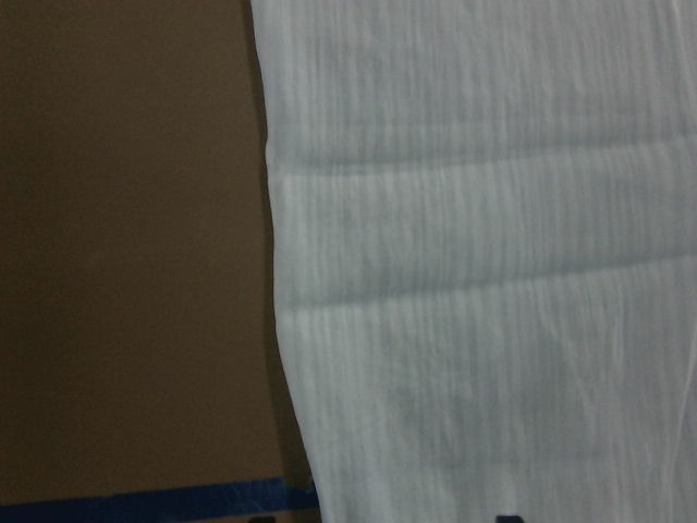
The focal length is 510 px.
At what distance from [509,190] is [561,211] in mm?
19

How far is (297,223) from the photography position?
0.527ft

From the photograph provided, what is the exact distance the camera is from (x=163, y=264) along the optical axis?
0.158 meters

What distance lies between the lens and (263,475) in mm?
155

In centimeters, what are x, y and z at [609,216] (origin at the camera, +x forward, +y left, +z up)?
(16.8, -8.7, 1.6)

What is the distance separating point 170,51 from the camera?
0.537ft

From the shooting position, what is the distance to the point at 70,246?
15.6cm

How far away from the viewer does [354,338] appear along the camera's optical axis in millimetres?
160

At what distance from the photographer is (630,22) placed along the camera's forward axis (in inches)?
6.92

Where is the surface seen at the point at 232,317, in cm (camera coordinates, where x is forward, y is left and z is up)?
(15.8, 3.6, -1.7)

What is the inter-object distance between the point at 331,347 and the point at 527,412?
0.066 metres

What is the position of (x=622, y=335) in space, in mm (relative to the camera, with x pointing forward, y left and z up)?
(165, -89, -23)

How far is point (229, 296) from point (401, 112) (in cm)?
8.1

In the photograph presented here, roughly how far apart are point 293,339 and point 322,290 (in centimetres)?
1.8

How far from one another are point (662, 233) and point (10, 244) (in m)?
0.210

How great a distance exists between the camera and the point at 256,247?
16.1 centimetres

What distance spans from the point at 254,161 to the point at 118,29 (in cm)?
6.1

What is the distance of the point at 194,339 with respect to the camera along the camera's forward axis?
15.7 centimetres
